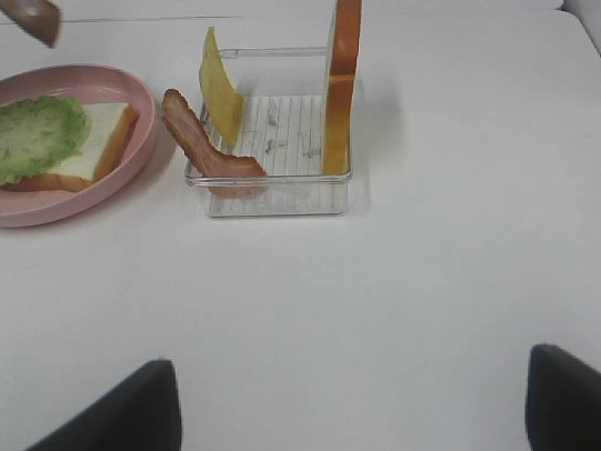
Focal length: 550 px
Straight-line distance, gripper fingertips to the bread slice at (76, 172), in inches? A rough figure will do. Use a full sentence.
Answer: The straight-line distance between the gripper tips and the bread slice at (76, 172) is 17 in.
